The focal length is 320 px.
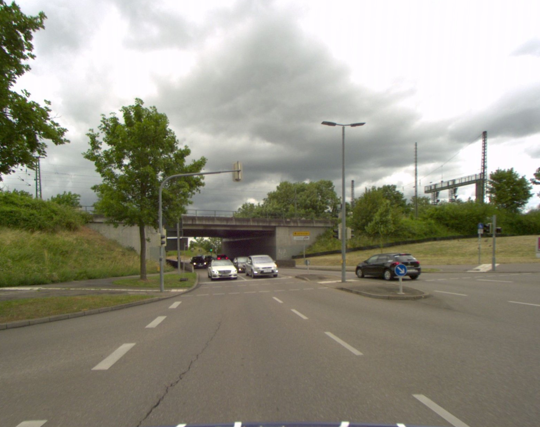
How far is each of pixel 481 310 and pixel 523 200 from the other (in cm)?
5626

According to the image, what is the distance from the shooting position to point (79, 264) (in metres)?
21.5

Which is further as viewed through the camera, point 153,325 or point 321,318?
point 321,318

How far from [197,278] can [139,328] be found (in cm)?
1565

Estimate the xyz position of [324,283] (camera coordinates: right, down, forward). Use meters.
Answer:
(3.08, 4.14, 18.62)

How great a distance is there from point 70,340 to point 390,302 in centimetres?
941

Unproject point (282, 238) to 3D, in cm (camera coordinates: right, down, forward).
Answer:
(137, 357, 4300)

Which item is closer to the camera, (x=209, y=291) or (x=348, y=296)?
(x=348, y=296)

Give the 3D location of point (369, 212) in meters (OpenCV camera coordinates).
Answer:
(12.44, 0.17, 42.85)

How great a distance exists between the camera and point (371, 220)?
42732 mm

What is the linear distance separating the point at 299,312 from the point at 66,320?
6.91 metres

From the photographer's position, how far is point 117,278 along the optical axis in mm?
21292

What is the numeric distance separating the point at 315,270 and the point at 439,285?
575 inches

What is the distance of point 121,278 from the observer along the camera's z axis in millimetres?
21511

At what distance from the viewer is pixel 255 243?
49.5m

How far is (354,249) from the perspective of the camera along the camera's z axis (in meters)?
40.3

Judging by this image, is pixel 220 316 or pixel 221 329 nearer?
pixel 221 329

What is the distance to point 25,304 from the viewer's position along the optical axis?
9766 millimetres

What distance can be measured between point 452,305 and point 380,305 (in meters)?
2.00

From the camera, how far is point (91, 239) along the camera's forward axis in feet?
90.9

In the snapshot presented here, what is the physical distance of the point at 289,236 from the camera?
1713 inches

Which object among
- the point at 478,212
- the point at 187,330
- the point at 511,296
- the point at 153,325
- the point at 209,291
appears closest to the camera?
the point at 187,330

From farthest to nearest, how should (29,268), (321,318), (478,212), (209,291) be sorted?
(478,212)
(29,268)
(209,291)
(321,318)
